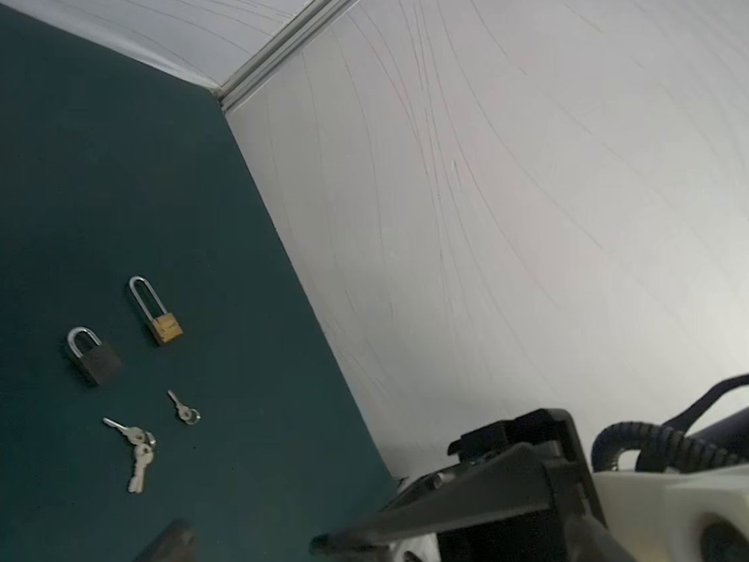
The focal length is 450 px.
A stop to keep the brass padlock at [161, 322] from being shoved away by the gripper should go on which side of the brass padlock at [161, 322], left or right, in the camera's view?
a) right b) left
b)
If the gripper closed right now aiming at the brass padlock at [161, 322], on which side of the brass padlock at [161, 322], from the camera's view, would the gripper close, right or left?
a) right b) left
a)
